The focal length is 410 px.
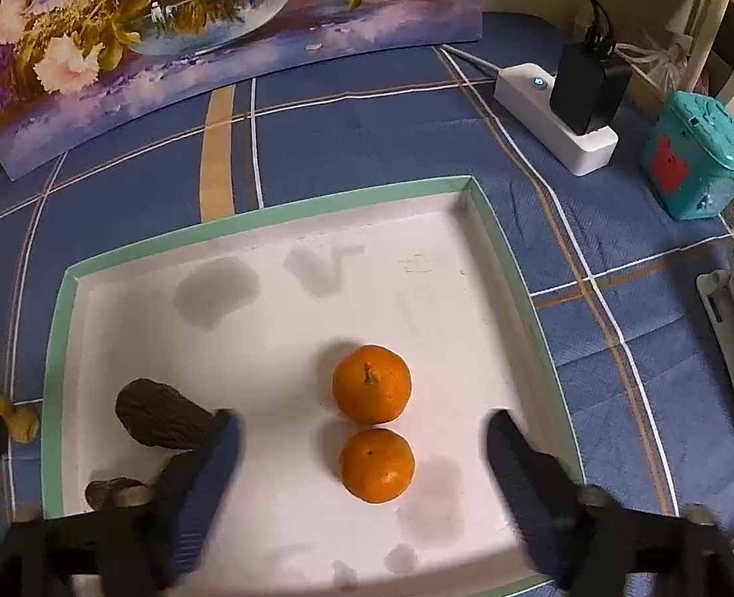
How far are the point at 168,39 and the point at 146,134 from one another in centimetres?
10.1

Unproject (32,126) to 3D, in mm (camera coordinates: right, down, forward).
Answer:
(-378, -199, 311)

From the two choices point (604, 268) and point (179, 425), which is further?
point (604, 268)

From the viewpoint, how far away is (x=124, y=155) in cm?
32.4

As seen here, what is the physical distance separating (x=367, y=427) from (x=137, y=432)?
0.125 meters

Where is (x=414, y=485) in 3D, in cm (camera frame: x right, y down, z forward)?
(2.4, 9.4, 18.9)

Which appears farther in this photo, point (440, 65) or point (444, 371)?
point (440, 65)

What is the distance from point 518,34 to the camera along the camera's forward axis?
39.2 cm

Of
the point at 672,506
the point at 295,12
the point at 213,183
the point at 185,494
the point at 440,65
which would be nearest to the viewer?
the point at 185,494

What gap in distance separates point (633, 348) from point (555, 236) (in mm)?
91

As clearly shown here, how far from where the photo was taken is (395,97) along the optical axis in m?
0.328

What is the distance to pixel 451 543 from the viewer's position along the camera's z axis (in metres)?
0.174

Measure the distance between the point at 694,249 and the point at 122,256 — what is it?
1.396 ft

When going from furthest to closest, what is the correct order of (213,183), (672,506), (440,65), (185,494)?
(440,65) → (213,183) → (672,506) → (185,494)

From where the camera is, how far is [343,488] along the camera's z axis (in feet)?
0.624

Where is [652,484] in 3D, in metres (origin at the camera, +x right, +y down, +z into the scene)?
(0.167, 0.106, 0.174)

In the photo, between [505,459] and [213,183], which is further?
[213,183]

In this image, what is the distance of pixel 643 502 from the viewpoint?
17.0 cm

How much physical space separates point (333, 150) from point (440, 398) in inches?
7.79

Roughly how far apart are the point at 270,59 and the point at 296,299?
272 millimetres

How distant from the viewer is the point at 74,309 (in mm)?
235

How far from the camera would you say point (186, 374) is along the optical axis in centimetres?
22.3

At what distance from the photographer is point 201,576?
16.9 centimetres
